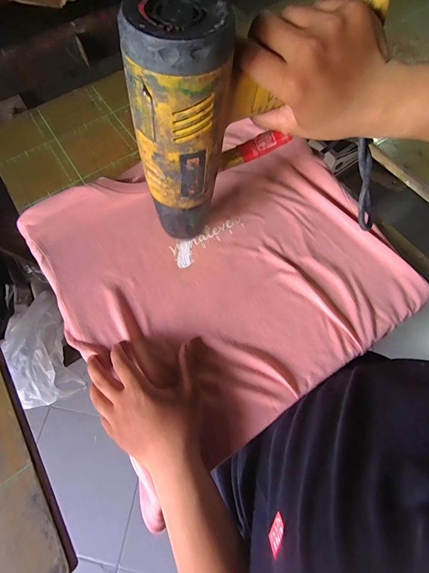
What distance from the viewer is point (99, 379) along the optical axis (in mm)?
305

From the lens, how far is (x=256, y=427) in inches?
12.38

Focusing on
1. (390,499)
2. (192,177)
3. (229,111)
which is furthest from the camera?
(192,177)

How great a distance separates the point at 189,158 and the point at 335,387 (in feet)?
0.81

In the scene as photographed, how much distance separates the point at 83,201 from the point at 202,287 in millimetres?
201

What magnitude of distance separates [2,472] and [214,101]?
0.38 m

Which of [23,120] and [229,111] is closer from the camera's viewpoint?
[229,111]

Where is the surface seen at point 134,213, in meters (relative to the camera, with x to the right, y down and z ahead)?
(-0.107, -0.098, 0.406)

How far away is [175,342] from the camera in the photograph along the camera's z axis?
34.5 centimetres

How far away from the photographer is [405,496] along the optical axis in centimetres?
16.8

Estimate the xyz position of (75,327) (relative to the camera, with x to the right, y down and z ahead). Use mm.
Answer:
(-160, 47, 354)

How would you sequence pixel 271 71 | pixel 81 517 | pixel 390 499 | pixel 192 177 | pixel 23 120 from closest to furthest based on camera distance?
pixel 390 499 → pixel 271 71 → pixel 192 177 → pixel 23 120 → pixel 81 517

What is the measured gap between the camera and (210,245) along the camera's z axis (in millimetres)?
392

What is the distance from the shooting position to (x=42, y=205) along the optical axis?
40.9 cm

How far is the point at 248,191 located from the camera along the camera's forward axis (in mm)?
420

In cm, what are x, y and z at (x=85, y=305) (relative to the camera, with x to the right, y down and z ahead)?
(-15.3, 2.1, 36.3)

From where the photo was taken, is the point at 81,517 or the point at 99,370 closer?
the point at 99,370

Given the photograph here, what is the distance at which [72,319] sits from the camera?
35.8cm

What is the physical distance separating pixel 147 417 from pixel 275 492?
0.12 m

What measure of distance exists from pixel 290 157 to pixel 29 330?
2.899 feet

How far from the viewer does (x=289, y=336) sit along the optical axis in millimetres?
342

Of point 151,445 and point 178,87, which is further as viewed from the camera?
point 151,445

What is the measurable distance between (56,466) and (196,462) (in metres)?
1.03
